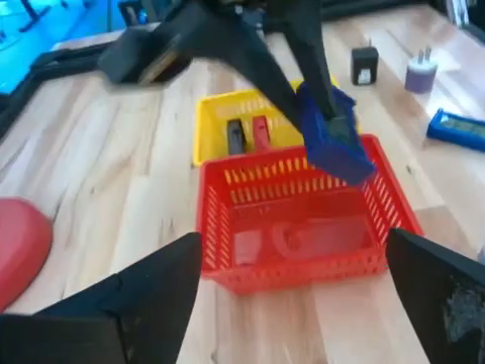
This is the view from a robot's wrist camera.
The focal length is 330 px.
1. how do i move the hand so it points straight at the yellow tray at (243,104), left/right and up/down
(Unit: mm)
40 mm left, then 14 mm up
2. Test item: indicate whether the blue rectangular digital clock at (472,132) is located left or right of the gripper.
Right
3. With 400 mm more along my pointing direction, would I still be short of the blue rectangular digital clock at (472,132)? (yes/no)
No
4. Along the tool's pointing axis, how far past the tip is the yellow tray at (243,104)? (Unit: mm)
283 mm
